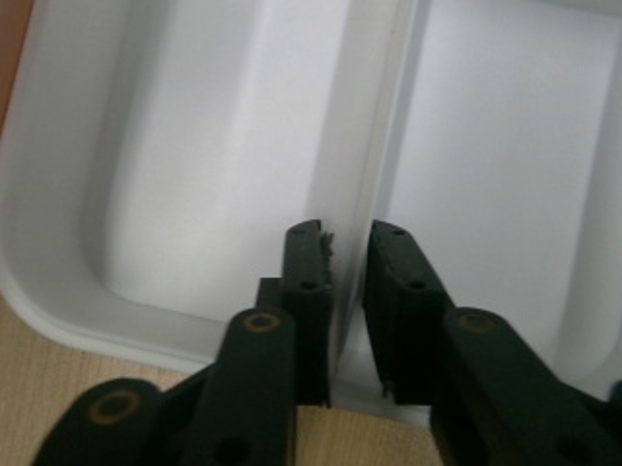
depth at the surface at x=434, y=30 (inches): 4.6
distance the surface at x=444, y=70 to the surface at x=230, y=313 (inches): 3.5
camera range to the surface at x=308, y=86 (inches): 4.6
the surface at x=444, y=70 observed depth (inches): 4.6
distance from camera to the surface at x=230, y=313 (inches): 4.1
